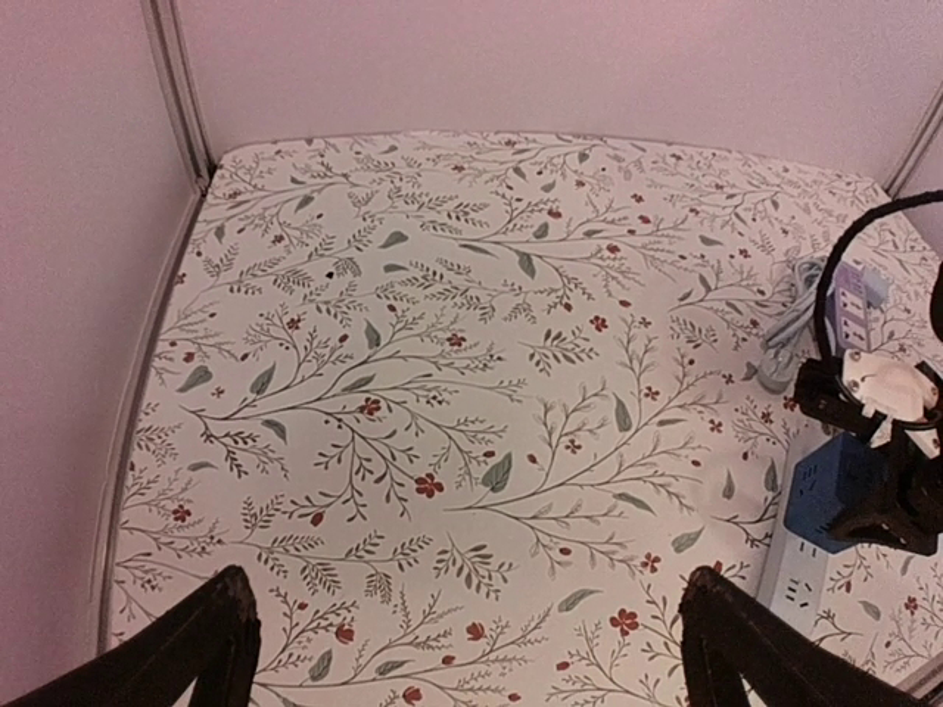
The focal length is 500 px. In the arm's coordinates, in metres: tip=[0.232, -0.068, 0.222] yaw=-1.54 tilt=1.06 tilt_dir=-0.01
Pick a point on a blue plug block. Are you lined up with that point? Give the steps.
Blue plug block: at (833, 479)
Where the gripper would land, going straight down: (440, 642)
Gap right in the image ≈ 0.252 m
Gap up in the image ≈ 0.072 m
Image right, in the arm's axes = (cos(yaw), sin(yaw)) = (cos(-1.54), sin(-1.54)) = (0.031, -1.000)
Image up, in the arm's axes = (-sin(yaw), cos(yaw)) = (1.000, 0.031)
Move = gap right * image right + gap up * image up = 0.252 * (0.031, -1.000) + 0.072 * (1.000, 0.031) = (0.080, -0.250) m
New position = tip + move = (0.232, -0.068) + (0.080, -0.250) = (0.312, -0.318) m
Length of the move = sqrt(0.080^2 + (-0.250)^2) = 0.262 m
Lined up (within 0.02 m)? 0.262 >= 0.02, so no
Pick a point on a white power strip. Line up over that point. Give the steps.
White power strip: at (797, 566)
Where the gripper would land, going straight down: (440, 642)
Gap right in the image ≈ 0.250 m
Gap up in the image ≈ 0.026 m
Image right, in the arm's axes = (cos(yaw), sin(yaw)) = (cos(-1.54), sin(-1.54)) = (0.031, -1.000)
Image up, in the arm's axes = (-sin(yaw), cos(yaw)) = (1.000, 0.031)
Move = gap right * image right + gap up * image up = 0.250 * (0.031, -1.000) + 0.026 * (1.000, 0.031) = (0.034, -0.249) m
New position = tip + move = (0.232, -0.068) + (0.034, -0.249) = (0.266, -0.317) m
Length of the move = sqrt(0.034^2 + (-0.249)^2) = 0.251 m
Lined up before the move (within 0.02 m)? 0.251 >= 0.02, so no
